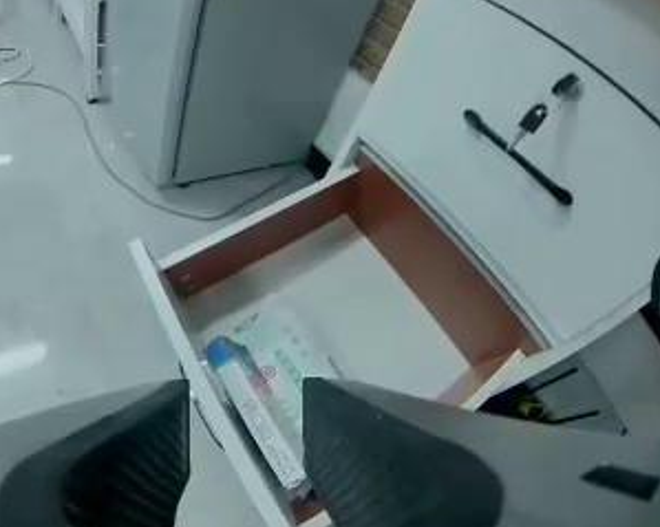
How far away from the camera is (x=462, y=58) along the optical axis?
0.974 feet

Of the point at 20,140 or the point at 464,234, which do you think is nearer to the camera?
the point at 464,234

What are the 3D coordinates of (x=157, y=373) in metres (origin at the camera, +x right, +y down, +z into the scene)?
(-0.327, 0.228, 0.593)

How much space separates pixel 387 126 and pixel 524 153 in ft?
0.510

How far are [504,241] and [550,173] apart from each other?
0.263ft

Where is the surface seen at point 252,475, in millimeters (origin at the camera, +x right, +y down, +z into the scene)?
(-52, 167, 240)

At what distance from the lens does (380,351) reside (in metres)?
0.466

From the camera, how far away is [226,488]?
52.6 centimetres

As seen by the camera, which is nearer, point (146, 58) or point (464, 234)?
point (464, 234)

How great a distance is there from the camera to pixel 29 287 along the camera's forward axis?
53.3cm

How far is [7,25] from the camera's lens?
973 millimetres

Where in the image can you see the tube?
(254, 406)

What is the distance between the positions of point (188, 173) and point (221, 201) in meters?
0.136

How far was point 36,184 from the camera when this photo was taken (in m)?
0.661

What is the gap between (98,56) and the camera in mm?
813

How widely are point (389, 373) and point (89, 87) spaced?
127.5 centimetres

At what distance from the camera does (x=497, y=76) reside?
283 millimetres
